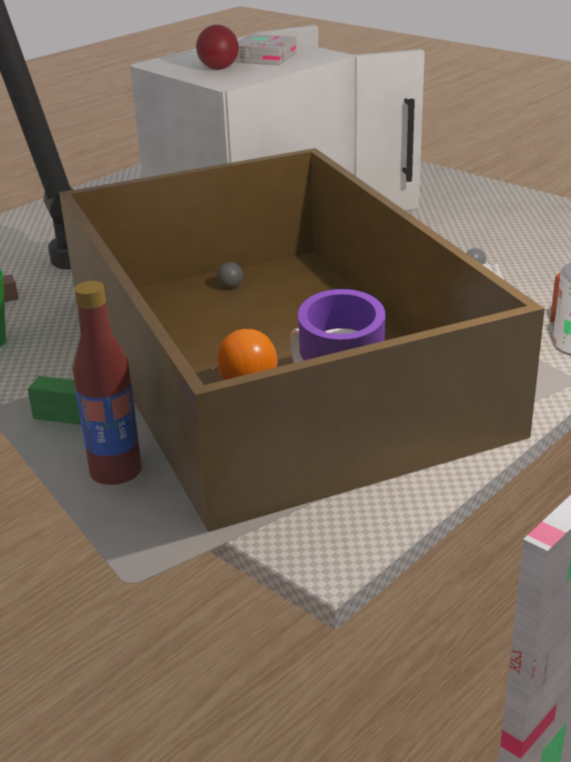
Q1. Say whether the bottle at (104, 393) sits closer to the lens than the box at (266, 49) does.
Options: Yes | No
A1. Yes

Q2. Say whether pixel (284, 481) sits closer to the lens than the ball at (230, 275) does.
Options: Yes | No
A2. Yes

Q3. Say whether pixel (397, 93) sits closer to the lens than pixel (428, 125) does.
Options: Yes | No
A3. Yes

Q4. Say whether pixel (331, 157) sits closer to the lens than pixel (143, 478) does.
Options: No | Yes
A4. No

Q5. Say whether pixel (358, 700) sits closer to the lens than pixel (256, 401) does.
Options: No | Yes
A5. No

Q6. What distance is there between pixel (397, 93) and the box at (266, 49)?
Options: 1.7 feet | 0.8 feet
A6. 0.8 feet

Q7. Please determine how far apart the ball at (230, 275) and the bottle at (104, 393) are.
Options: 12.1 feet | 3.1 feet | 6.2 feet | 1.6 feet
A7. 1.6 feet

